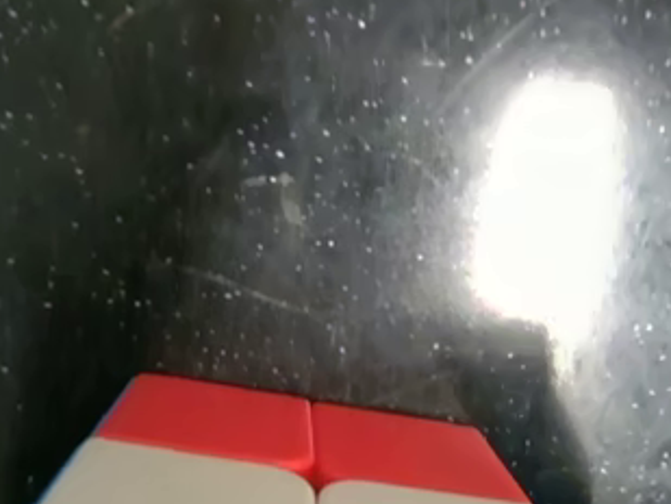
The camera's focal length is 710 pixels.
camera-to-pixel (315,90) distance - 10 centimetres.
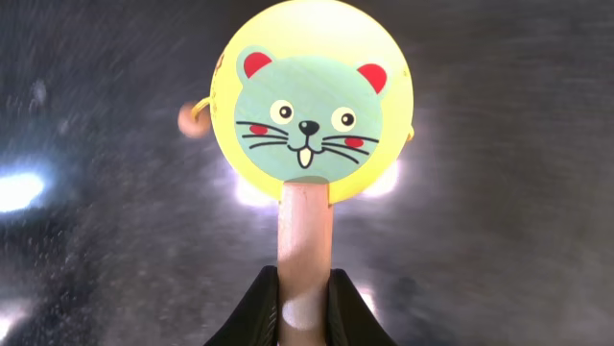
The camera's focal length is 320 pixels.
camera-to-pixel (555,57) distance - 20 centimetres.
